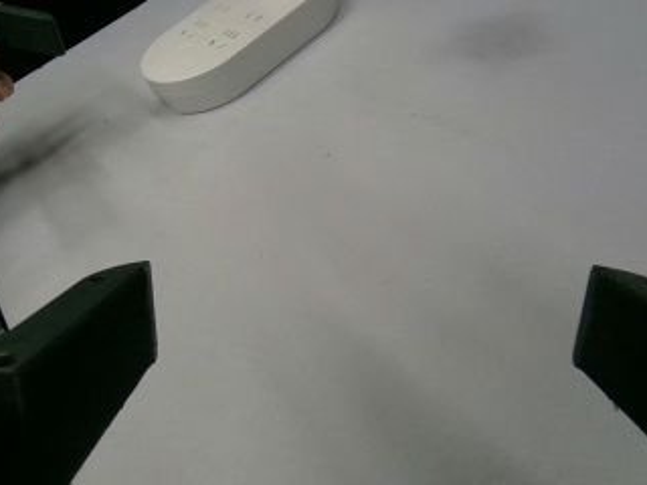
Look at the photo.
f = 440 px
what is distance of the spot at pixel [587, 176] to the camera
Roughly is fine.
21 centimeters
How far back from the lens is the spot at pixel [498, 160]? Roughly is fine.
23 centimeters
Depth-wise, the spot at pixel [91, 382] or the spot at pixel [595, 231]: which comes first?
the spot at pixel [91, 382]
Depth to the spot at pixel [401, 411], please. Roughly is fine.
17 centimeters
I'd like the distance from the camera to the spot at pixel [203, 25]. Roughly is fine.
36 centimeters
